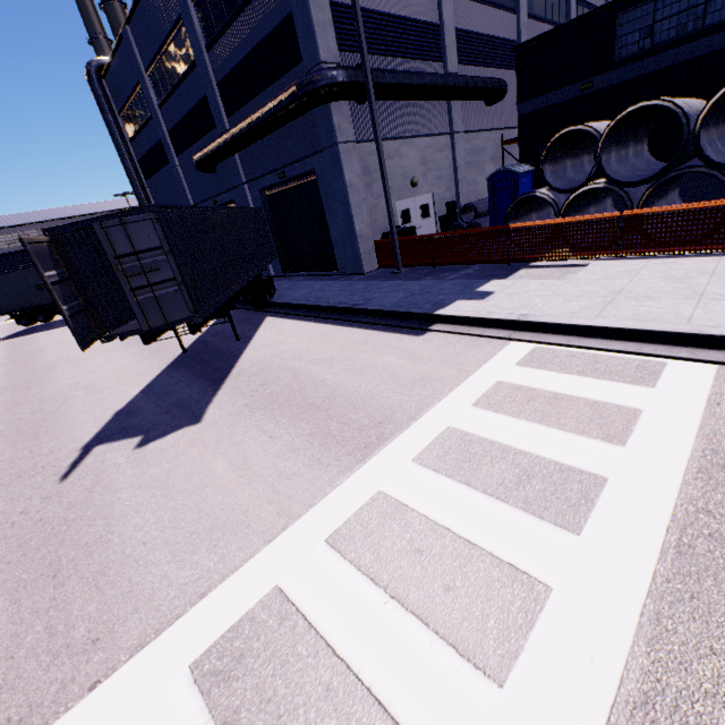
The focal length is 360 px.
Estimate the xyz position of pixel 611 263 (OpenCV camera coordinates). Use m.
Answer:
(6.39, -2.55, 9.32)

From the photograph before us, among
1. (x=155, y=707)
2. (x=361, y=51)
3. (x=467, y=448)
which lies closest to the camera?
(x=155, y=707)

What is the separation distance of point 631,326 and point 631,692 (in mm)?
5241

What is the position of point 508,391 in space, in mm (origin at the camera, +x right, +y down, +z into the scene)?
(2180, 433, 5430)

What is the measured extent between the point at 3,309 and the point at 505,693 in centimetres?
3177

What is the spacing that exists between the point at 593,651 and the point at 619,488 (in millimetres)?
1608

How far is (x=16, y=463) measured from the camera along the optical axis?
6.63m

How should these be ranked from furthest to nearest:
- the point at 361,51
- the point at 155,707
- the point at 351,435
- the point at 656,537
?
the point at 361,51 → the point at 351,435 → the point at 656,537 → the point at 155,707

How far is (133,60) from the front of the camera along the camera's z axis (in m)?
22.4

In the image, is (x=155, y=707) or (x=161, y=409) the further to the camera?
(x=161, y=409)

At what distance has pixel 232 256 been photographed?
446 inches

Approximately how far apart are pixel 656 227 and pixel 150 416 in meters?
12.5

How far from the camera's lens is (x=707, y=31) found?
41.4 feet

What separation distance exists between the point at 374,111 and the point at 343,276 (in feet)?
20.9

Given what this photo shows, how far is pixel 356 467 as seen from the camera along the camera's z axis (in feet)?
15.0

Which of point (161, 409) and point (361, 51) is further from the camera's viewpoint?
point (361, 51)

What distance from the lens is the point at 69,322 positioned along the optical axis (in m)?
6.76

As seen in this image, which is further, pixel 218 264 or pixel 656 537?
pixel 218 264

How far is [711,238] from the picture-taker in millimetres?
8328

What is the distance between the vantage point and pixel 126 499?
498 centimetres

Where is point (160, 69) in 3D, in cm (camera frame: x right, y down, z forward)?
(-1186, -1718, 2127)

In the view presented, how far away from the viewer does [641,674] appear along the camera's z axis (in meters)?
2.25

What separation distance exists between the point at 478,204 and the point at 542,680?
19.1 meters
